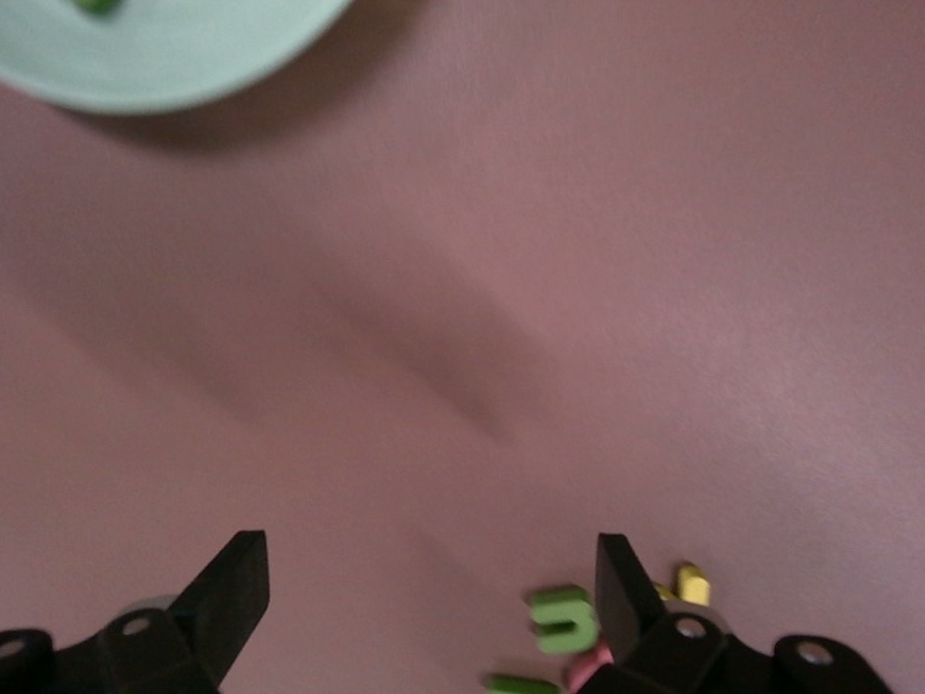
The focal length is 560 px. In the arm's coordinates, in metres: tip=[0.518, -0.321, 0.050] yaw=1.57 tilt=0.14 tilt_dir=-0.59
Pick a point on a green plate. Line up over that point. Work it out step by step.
Green plate: at (174, 65)
Spot straight below the gripper: (452, 479)
Error right in the image ≈ -0.085 m
Error up in the image ≈ 0.151 m
Image right, in the arm's axes = (cos(yaw), sin(yaw)) = (cos(1.57), sin(1.57)) = (0.001, 1.000)
Image up, in the arm's axes = (-sin(yaw), cos(yaw)) = (-1.000, 0.001)
Move = error right × image right + error up × image up = -0.085 × (0.001, 1.000) + 0.151 × (-1.000, 0.001) = (-0.151, -0.085) m
Target = tip + move = (0.518, -0.321) + (-0.151, -0.085) = (0.367, -0.406) m
Distance to move = √((-0.151)² + (-0.085)²) = 0.173 m
Already lined up (within 0.02 m)? 0.173 ≥ 0.02, so no
